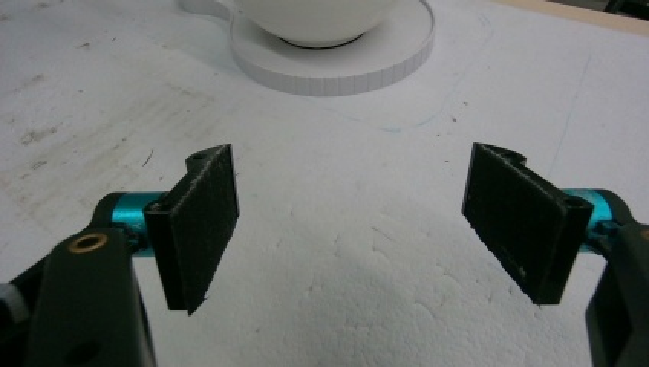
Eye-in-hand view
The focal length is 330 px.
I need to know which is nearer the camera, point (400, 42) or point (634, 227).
point (634, 227)
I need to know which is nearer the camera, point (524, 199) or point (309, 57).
point (524, 199)
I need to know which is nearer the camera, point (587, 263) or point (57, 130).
point (587, 263)
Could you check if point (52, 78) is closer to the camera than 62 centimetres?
yes
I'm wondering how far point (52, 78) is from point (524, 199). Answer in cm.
33.3
